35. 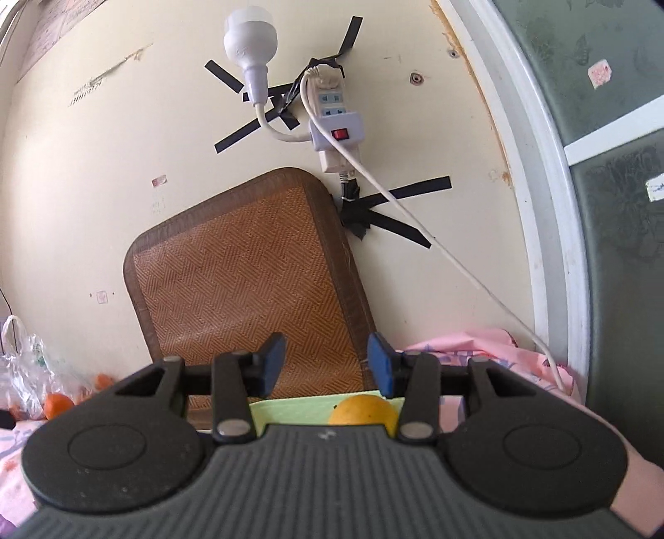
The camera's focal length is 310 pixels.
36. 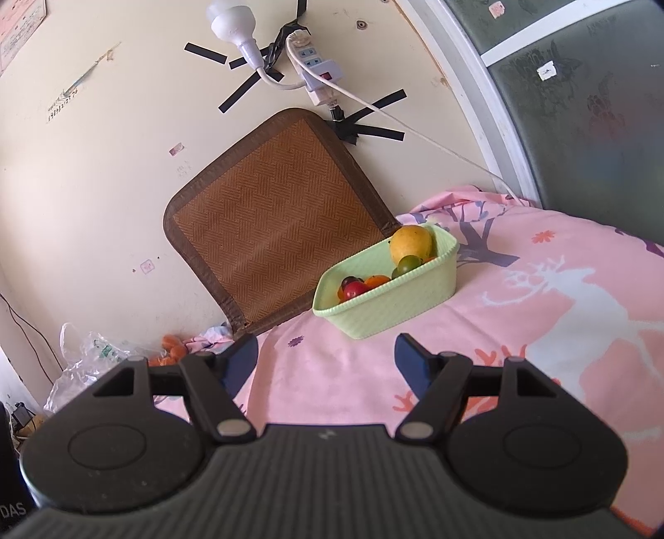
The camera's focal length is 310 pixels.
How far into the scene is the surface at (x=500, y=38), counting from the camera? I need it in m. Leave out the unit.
0.324
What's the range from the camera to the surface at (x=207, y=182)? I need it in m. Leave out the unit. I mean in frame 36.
0.558
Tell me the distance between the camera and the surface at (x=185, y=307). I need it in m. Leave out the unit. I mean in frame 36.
0.640
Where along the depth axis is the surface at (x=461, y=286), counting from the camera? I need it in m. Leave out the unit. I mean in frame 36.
0.321
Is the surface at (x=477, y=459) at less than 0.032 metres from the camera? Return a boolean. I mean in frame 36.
false
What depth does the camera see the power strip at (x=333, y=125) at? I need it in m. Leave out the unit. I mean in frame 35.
0.362
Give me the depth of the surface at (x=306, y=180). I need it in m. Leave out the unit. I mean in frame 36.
0.559
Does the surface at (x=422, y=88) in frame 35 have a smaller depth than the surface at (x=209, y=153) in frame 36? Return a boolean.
true
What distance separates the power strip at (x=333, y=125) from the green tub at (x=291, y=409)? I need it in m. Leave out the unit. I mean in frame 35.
0.335
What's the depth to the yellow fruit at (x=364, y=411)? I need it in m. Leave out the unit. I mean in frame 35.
0.223
